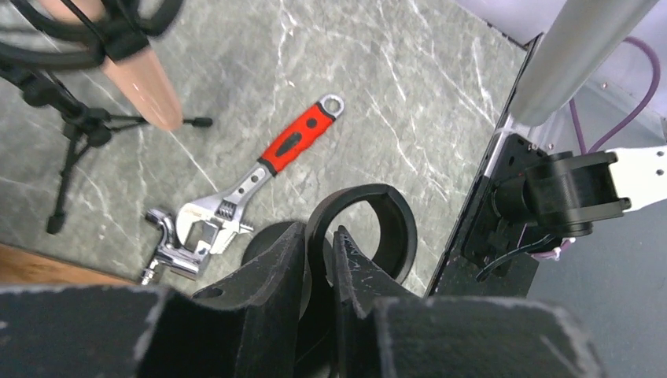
Input: Judging by the photo, is the red-handled wrench at x=216, y=210 left of the gripper fingertips or right of them?
Output: Left
Input: which direction does the black clip stand at x=42, y=88 need to be dragged to reach the red-handled wrench at x=216, y=210, right or left?
Output: Right
Input: Using the black clip stand at x=42, y=88 as the baseline, is the red-handled wrench at x=216, y=210 farther from the camera or closer to it?
Output: Farther
Input: Say whether the red-handled wrench at x=216, y=210 appears up or down from the black clip stand at x=42, y=88 in the image.
Output: Down
